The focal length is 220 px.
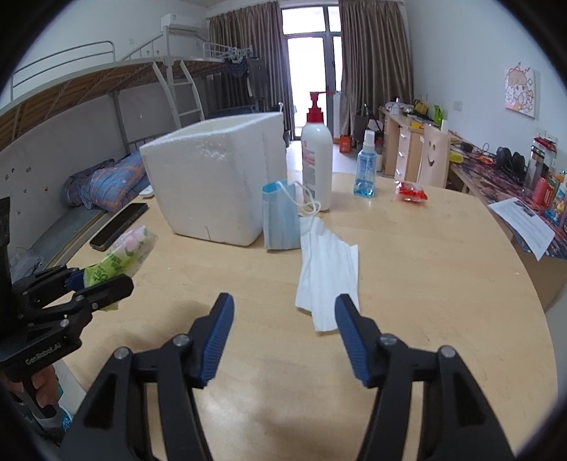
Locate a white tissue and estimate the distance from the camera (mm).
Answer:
(327, 273), 233 mm

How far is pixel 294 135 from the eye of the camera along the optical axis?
350.7cm

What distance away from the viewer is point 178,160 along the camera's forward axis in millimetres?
241

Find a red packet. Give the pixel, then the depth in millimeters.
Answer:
(411, 191), 364 millimeters

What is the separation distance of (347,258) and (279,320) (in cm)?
11.4

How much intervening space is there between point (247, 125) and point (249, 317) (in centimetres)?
21.6

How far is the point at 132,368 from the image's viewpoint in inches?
2.18

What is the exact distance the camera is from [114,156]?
5.994ft

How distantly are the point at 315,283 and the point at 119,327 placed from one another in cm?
25.3

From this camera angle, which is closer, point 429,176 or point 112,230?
point 112,230

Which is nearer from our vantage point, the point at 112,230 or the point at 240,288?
the point at 240,288

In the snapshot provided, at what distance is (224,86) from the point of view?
3.079 metres

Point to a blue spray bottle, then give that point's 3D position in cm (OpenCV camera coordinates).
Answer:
(365, 166), at (15.0, -13.8, 36.6)

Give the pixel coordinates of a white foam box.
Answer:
(216, 177)

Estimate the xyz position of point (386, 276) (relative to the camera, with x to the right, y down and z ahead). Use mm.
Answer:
(126, 43, 247)

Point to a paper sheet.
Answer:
(524, 227)

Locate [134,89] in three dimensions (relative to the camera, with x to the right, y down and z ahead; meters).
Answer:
(-1.892, -1.926, 1.735)

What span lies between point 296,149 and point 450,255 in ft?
10.481

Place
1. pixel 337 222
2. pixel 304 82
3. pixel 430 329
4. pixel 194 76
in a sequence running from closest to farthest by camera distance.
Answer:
pixel 430 329, pixel 337 222, pixel 194 76, pixel 304 82

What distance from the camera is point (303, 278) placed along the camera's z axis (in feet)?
0.762

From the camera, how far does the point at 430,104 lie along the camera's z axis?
1756 mm

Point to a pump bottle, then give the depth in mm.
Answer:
[316,152], 303 mm

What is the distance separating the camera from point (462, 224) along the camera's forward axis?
31.5 centimetres
